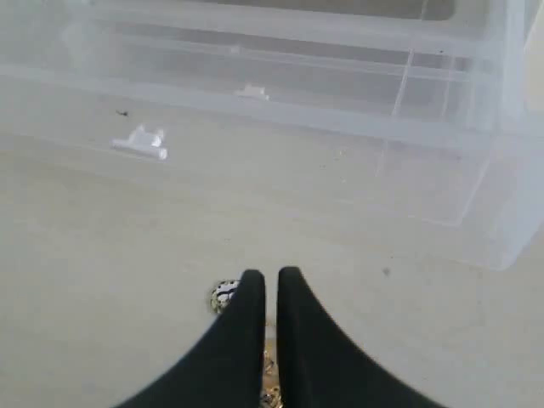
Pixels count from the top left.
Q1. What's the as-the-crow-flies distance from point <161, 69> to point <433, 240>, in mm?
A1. 283 mm

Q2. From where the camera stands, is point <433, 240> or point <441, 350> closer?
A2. point <441, 350>

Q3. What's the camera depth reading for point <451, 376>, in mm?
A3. 222 mm

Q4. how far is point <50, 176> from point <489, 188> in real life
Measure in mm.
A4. 347 mm

